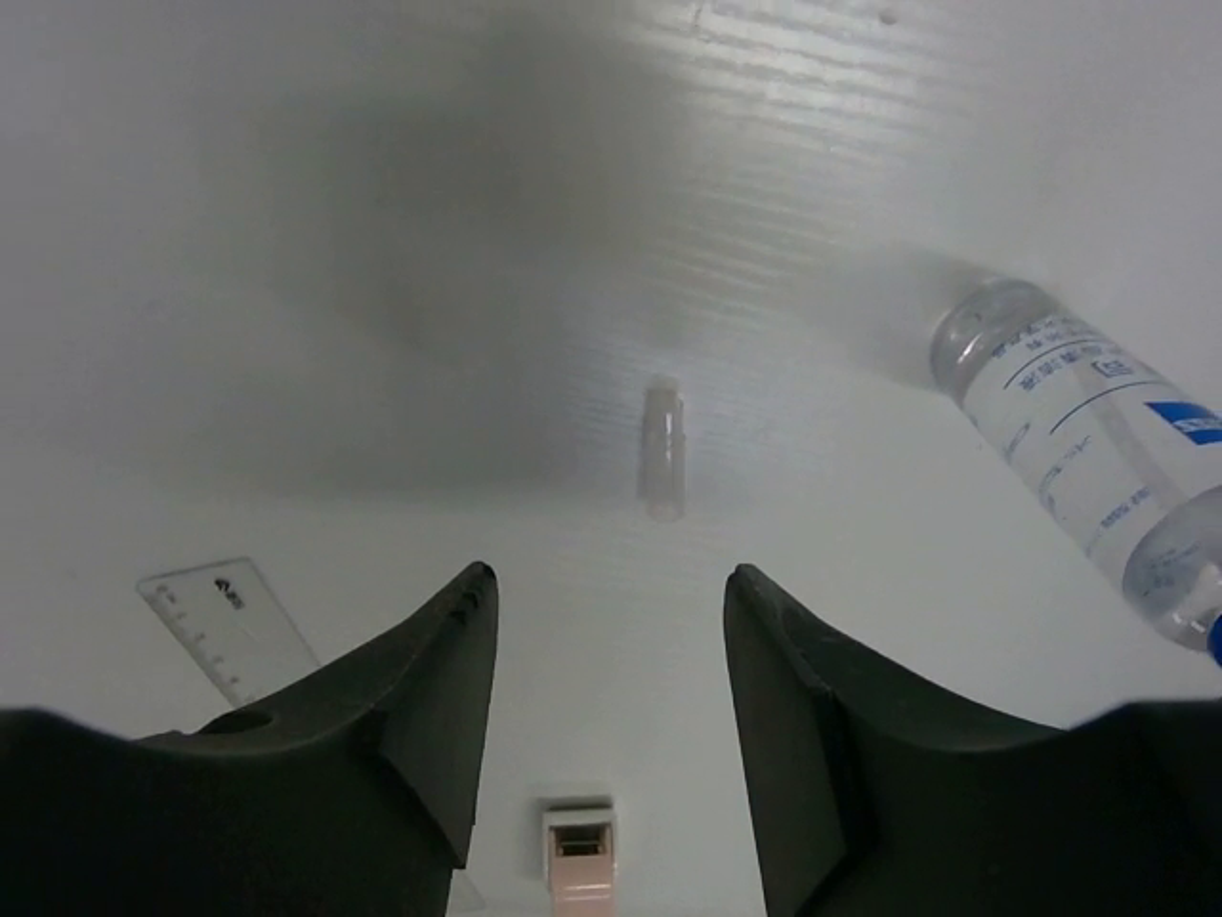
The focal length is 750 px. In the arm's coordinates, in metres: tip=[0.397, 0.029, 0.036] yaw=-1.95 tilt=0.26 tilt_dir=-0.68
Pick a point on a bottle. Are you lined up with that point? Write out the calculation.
Bottle: pixel (1117, 453)
Where the gripper would land: (595, 443)
Error right in the picture ≈ 0.089 m
Error up in the picture ≈ 0.030 m
Picture right, in the arm's axes = (cos(yaw), sin(yaw)) = (cos(-1.95), sin(-1.95)) = (-0.370, -0.929)
Picture up, in the arm's axes = (-sin(yaw), cos(yaw)) = (0.929, -0.370)
Move = error right × picture right + error up × picture up = 0.089 × (-0.370, -0.929) + 0.030 × (0.929, -0.370) = (-0.005, -0.094) m
New position = tip + move = (0.397, 0.029) + (-0.005, -0.094) = (0.392, -0.065) m
Distance to move = √((-0.005)² + (-0.094)²) = 0.094 m
Lined up (within 0.02 m)? 0.094 ≥ 0.02, so no
